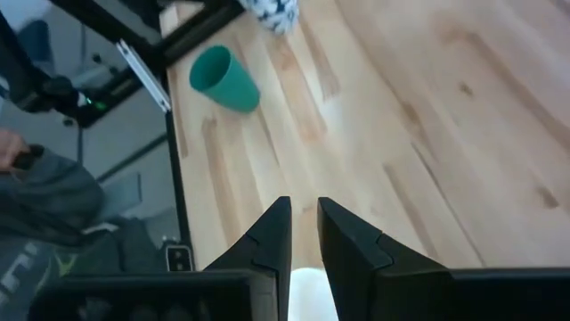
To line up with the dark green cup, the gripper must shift left.
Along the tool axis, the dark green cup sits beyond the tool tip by 328 millimetres.
